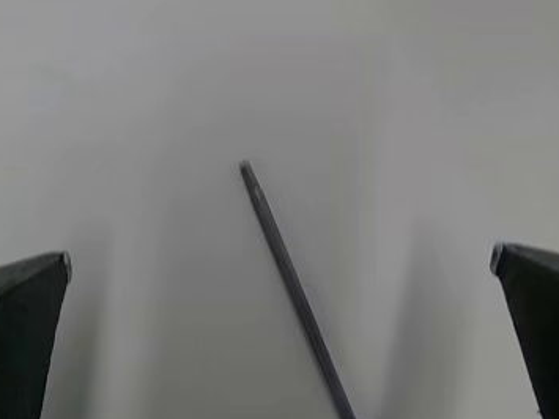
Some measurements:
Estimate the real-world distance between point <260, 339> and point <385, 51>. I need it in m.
0.076 metres or so.
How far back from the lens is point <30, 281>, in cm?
Depth: 8.3 centimetres.
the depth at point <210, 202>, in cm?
The camera is 14.2 centimetres from point <210, 202>.
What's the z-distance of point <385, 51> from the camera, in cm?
Depth: 15.3 centimetres.
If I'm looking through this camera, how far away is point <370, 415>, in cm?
Somewhere near 14.6 centimetres.
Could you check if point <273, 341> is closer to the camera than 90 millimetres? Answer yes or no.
No.
